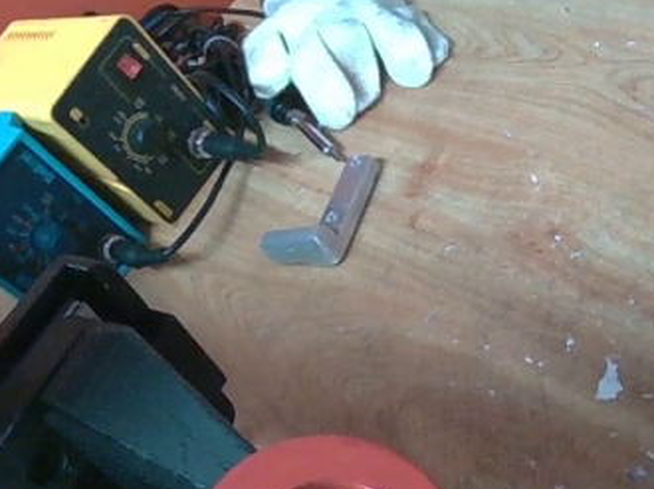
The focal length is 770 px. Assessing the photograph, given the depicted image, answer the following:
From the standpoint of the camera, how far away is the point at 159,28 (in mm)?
665

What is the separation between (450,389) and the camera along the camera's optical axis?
335 millimetres

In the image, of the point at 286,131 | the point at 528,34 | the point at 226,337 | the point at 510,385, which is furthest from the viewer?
the point at 286,131

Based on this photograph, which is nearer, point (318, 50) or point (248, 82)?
point (318, 50)

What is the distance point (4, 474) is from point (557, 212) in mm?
292

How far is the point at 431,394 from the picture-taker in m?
0.338

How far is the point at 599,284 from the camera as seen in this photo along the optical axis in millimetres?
330

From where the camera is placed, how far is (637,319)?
311 mm

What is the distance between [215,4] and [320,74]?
29.1 cm

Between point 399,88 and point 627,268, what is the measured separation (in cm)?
20.7

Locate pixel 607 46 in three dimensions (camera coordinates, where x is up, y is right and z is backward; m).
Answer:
(0.106, 0.150, -0.415)

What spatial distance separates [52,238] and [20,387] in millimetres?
350

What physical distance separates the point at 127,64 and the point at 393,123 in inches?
6.41

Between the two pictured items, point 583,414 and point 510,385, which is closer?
point 583,414

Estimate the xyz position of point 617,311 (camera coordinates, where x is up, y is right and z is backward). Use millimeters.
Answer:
(-28, 120, -317)

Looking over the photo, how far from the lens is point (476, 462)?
12.13 inches

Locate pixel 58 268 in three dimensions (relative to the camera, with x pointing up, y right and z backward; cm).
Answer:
(-0.5, -5.6, -16.0)

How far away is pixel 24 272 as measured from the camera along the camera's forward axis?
46.1 centimetres

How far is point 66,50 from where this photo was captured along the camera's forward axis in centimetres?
47.0

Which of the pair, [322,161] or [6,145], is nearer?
[6,145]

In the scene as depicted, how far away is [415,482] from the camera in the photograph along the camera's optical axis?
0.275 ft

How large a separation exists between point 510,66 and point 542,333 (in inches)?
7.20

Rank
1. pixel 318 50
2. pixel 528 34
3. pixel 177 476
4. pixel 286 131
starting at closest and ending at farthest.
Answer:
pixel 177 476 < pixel 528 34 < pixel 318 50 < pixel 286 131
